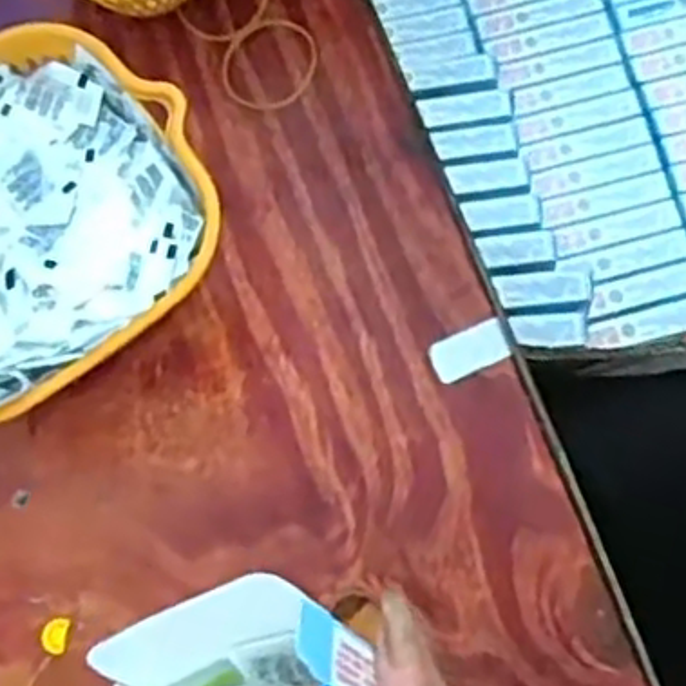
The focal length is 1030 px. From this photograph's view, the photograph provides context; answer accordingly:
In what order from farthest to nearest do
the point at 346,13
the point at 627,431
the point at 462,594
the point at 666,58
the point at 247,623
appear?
1. the point at 666,58
2. the point at 627,431
3. the point at 346,13
4. the point at 462,594
5. the point at 247,623

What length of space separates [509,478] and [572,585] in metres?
0.046

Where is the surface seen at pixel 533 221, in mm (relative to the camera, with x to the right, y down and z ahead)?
(113, -72, 605)

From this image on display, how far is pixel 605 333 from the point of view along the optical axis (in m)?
0.644

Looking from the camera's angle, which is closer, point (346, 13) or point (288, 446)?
point (288, 446)

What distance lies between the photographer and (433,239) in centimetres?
43.1

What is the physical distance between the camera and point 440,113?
0.625 meters

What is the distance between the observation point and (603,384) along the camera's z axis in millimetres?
570

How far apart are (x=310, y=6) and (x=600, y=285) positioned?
0.285m

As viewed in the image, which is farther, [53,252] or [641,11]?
[641,11]

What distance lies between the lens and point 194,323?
43.7 cm

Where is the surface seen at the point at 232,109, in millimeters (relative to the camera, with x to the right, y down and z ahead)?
(-49, -104, 458)

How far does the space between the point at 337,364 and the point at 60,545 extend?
129 millimetres

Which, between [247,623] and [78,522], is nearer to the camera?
[247,623]

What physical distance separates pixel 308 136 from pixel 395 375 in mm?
115

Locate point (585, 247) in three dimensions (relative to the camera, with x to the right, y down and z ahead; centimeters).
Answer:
(15.9, -6.3, 66.4)

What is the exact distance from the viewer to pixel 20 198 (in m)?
0.410

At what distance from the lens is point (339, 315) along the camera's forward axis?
16.99 inches

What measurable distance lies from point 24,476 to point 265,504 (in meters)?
0.098

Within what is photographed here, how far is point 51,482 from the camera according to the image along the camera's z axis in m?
0.426

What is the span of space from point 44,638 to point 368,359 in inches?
6.43

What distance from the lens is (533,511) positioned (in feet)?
1.317

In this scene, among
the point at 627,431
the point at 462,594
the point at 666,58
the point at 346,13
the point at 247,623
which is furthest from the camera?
the point at 666,58
